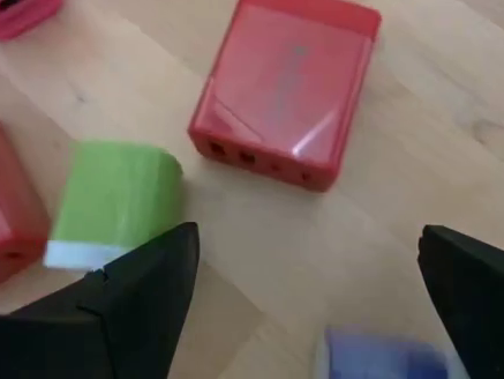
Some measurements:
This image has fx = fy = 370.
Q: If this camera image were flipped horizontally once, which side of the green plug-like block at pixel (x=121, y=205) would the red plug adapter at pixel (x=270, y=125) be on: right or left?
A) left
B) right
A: A) left
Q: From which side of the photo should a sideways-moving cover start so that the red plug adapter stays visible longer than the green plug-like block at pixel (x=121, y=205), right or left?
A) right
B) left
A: B) left
